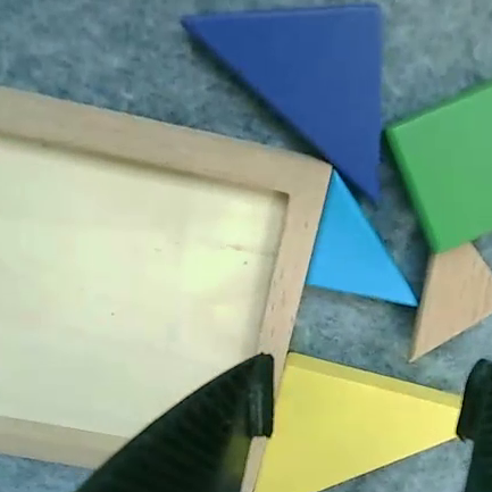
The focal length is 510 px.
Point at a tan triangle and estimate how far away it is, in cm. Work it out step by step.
Position in the image: (456, 298)
Edge pixels: (426, 271), (462, 332)
Apparent span = √((462 − 426)² + (332 − 271)²) = 71 px
Actual span ≈ 2.1 cm
Distance from the camera = focal length × actual span ÷ apparent span = 510 × 2.1 ÷ 71 = 15.1 cm
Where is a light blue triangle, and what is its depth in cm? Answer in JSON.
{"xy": [347, 253], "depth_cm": 14.2}
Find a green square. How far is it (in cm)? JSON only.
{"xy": [472, 159], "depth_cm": 12.8}
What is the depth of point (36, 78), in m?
0.13
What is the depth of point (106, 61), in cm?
13.2
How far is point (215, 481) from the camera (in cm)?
8.8
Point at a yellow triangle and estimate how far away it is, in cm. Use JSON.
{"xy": [344, 438], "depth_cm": 16.8}
